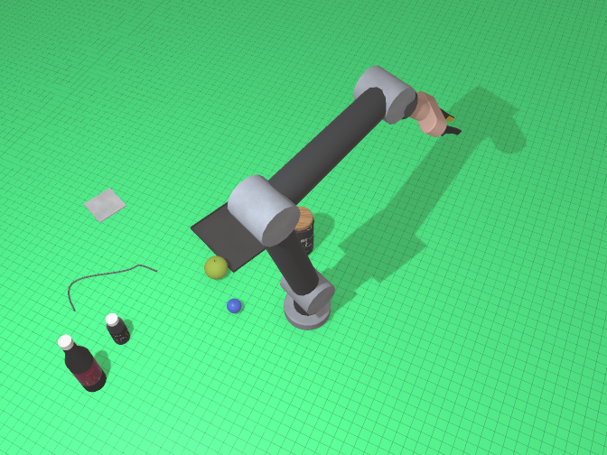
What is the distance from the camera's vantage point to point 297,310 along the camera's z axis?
5.005 ft

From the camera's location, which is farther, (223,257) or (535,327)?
(223,257)

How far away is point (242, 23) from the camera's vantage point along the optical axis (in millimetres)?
2314

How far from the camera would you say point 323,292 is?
1.44 metres

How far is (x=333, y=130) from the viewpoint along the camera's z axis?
47.61 inches

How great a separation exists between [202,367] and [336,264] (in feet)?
1.52

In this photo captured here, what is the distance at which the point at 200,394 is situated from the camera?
1.44 meters

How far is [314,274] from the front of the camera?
139.2 cm

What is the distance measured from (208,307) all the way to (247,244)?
22.5cm

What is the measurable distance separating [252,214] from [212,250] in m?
0.65

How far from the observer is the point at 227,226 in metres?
1.74

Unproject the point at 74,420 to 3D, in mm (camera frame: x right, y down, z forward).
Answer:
(-552, 465, 1399)

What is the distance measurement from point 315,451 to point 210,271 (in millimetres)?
533

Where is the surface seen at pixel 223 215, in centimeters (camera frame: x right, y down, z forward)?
(-23.8, -3.6, 175.8)

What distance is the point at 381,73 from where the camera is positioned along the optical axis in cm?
132.6

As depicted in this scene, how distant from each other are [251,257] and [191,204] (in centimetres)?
27.7

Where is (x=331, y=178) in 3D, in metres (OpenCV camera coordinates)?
(0.087, -0.152, 1.846)

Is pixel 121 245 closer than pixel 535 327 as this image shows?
No

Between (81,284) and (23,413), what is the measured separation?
36.7cm

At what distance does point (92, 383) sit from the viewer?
1403 mm
